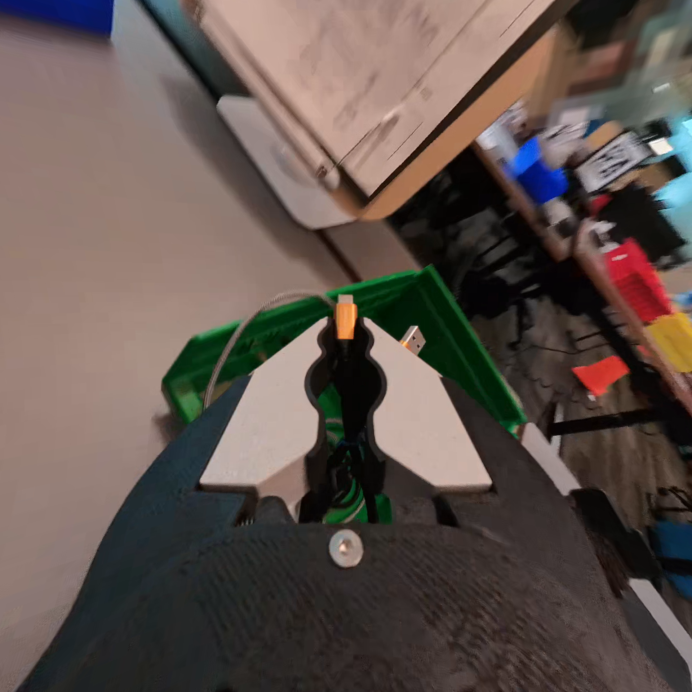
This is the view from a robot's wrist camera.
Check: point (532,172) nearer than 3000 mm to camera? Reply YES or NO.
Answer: YES
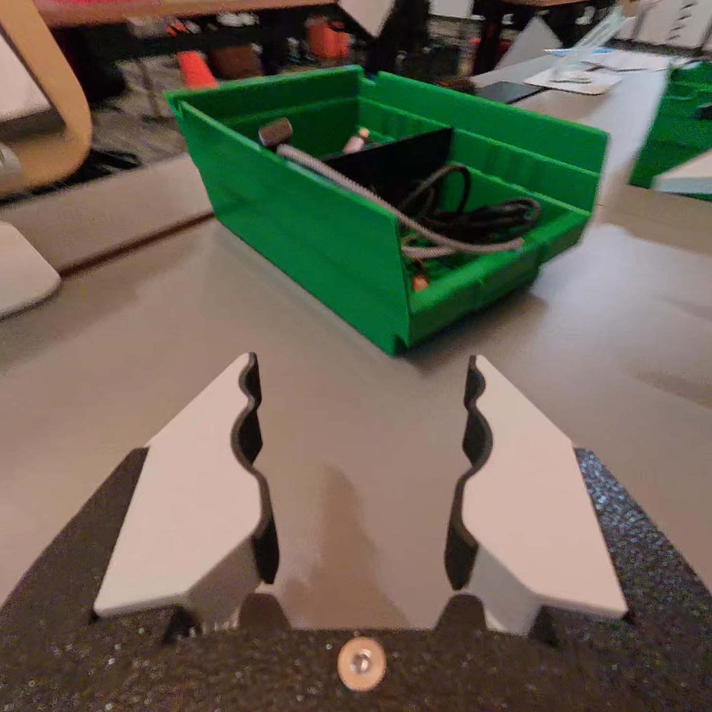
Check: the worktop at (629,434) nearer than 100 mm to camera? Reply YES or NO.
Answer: NO
